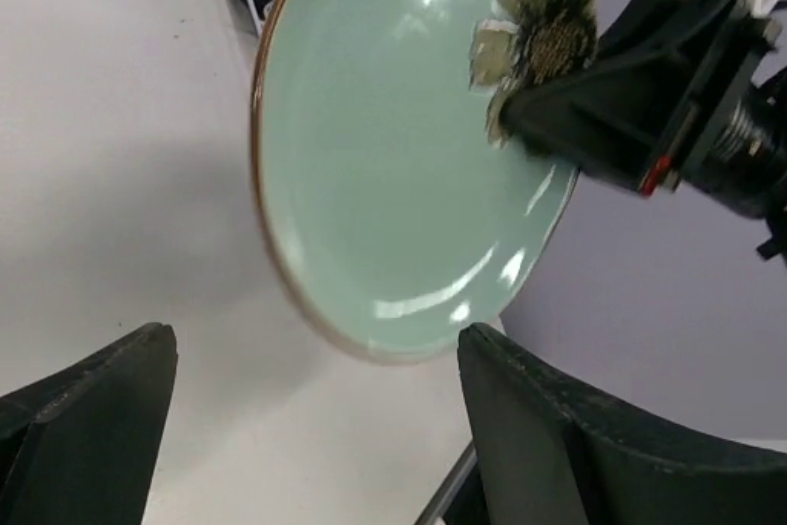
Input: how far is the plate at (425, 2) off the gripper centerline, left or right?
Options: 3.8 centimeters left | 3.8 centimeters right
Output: 3.8 centimeters right
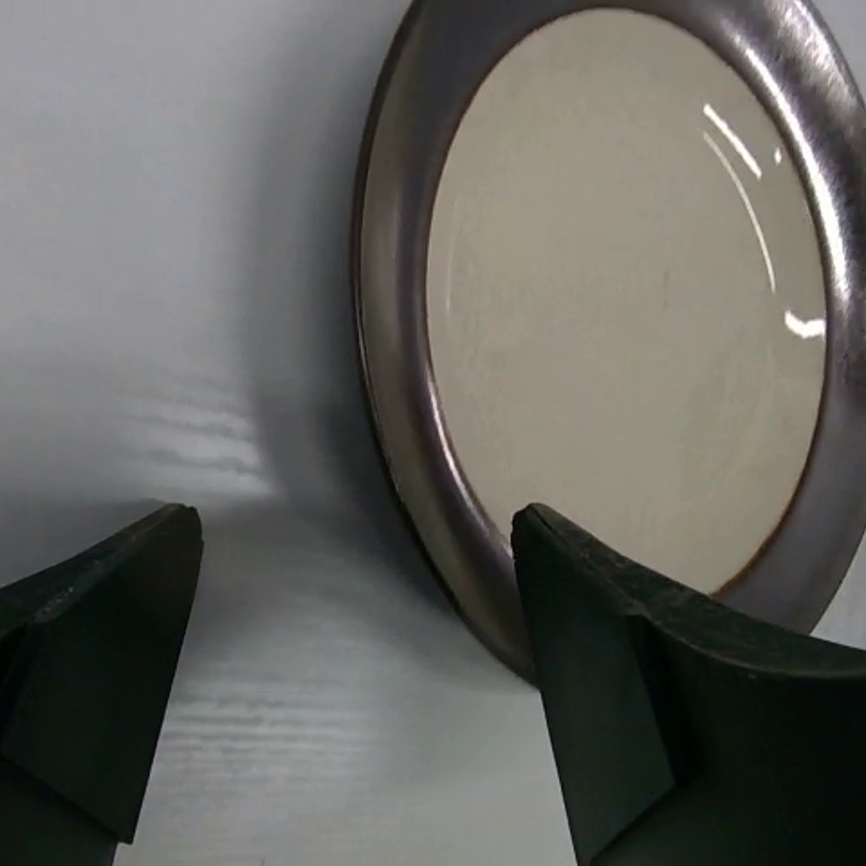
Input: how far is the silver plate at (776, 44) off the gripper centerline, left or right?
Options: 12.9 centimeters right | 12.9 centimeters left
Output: 12.9 centimeters right
